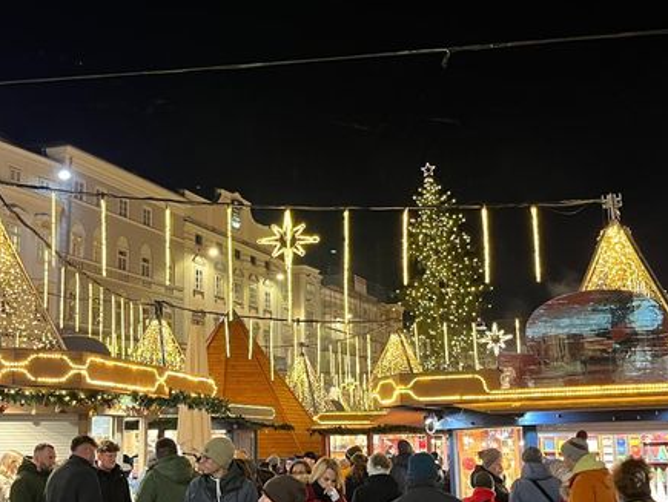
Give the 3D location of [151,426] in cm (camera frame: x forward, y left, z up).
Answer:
(2228, 454, -435)

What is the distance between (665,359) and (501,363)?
2460 mm

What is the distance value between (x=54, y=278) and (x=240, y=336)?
51.4ft

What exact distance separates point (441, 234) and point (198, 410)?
26.0 meters

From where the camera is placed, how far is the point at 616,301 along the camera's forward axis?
14519mm

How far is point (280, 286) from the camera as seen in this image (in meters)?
61.9

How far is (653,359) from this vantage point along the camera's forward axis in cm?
1389

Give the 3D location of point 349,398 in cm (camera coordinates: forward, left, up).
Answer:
(4496, -74, -731)

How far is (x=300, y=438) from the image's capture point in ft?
95.8

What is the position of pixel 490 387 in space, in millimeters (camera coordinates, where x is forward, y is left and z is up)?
(14864, -2533, -2223)

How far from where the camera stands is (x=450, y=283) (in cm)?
4289

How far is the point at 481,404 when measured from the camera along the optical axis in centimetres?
1487

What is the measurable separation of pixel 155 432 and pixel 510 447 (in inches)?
394

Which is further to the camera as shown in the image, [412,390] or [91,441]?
[412,390]

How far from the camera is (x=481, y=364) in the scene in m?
59.8

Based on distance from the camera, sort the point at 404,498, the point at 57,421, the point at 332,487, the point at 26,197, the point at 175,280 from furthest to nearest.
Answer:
1. the point at 175,280
2. the point at 26,197
3. the point at 57,421
4. the point at 332,487
5. the point at 404,498

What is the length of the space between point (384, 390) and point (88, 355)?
17.3ft

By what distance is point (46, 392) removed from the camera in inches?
530

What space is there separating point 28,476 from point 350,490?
14.0ft

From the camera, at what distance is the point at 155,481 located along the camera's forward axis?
24.5ft

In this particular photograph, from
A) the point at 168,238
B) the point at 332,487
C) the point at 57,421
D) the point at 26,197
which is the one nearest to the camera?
the point at 332,487

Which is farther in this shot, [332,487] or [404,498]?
[332,487]

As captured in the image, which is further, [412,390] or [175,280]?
[175,280]
